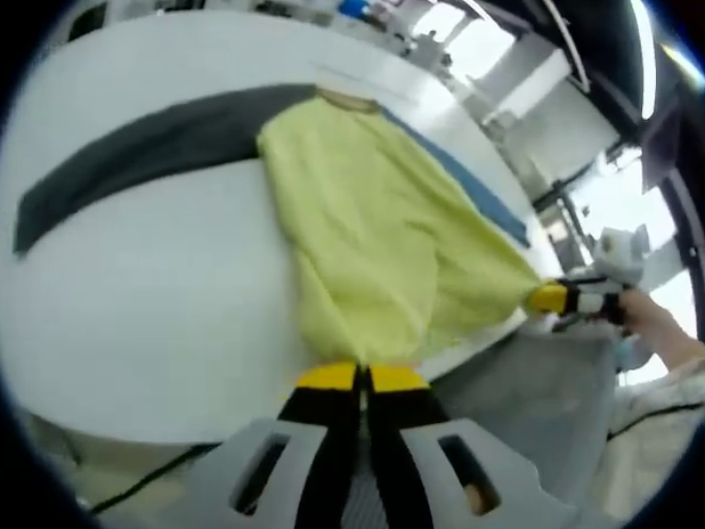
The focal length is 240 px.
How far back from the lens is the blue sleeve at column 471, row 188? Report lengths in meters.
0.415 metres
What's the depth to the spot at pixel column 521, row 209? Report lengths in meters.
0.565 metres
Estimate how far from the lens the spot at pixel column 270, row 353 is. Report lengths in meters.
0.151 metres
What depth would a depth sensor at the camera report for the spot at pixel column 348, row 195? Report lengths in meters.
0.236 metres
